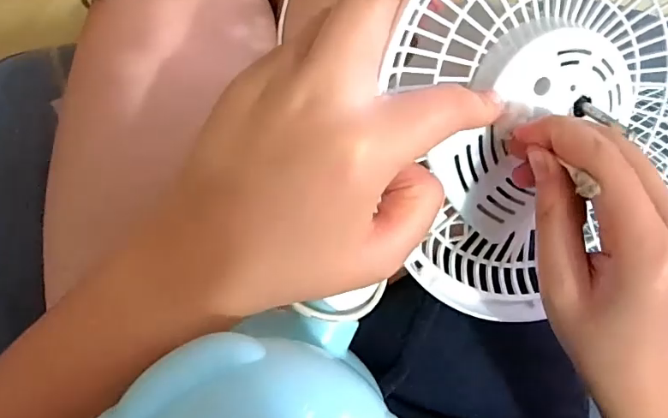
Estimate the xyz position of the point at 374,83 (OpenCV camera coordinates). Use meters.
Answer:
(0.013, -0.042, 0.172)

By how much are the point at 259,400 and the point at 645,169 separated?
0.162 metres

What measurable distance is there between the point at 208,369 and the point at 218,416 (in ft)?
0.060

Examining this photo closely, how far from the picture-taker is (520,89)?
21.5 cm

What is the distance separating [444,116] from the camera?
174 mm

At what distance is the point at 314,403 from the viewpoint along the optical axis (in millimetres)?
161

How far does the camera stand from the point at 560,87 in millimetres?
219

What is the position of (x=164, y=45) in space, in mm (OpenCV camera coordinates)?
(-103, -103, 304)

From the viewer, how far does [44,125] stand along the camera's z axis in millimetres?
367

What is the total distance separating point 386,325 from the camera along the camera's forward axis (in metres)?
0.297

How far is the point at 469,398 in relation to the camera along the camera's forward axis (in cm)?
29.9

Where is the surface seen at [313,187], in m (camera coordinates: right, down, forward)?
(-0.006, -0.007, 0.162)

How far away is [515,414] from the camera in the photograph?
301 millimetres

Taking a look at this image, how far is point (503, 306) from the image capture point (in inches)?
10.22
